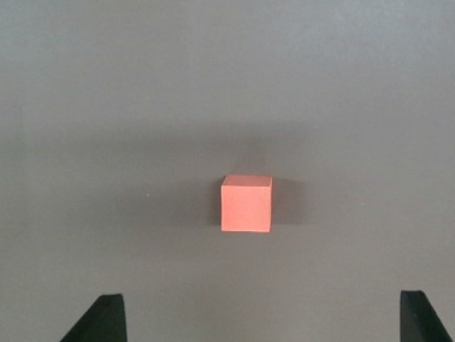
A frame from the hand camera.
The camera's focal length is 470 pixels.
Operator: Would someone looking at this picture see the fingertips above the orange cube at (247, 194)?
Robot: No.
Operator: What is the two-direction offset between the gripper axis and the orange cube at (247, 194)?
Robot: 1.7 inches left, then 2.7 inches down.
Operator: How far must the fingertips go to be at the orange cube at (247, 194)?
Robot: 16.8 inches.
